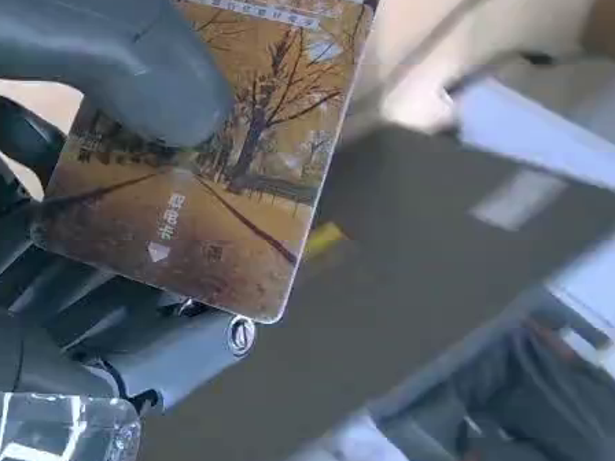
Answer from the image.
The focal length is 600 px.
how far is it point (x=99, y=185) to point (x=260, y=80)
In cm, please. 4.3
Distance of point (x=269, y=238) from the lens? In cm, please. 12.7
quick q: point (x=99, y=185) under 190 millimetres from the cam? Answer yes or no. Yes
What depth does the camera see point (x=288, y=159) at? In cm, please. 12.7
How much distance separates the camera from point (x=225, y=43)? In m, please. 0.129
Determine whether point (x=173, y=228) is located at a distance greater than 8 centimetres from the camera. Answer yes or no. Yes
